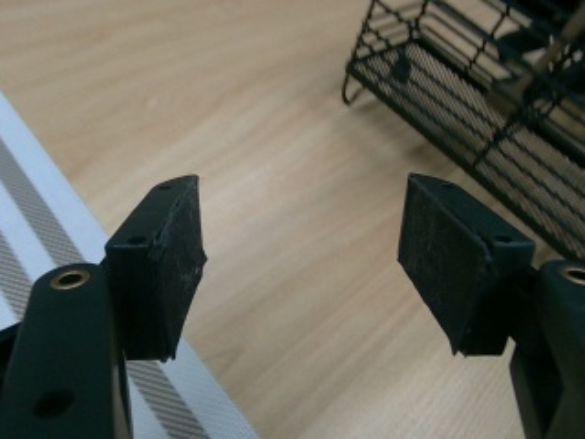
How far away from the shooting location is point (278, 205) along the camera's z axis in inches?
8.93

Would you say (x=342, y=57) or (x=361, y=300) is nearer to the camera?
(x=361, y=300)

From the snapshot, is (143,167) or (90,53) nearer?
(143,167)

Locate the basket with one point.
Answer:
[516, 119]

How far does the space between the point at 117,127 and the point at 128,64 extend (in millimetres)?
62

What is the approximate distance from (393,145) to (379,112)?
34 mm

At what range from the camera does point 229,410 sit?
0.160 meters

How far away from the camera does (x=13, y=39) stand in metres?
0.258

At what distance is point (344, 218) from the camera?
23.2 cm

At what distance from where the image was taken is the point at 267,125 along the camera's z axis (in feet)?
0.860

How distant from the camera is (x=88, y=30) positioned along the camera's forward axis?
0.919ft

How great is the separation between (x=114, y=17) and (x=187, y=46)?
0.201 feet

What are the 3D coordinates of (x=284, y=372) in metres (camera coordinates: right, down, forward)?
(-0.004, 0.067, 0.175)

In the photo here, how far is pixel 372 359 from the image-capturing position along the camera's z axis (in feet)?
0.616

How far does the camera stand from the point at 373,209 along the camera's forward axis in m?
0.242

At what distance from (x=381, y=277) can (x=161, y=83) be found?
0.189m

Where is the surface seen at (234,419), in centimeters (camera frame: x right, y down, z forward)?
(-2.3, 8.1, 15.9)

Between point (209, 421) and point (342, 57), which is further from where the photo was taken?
point (342, 57)
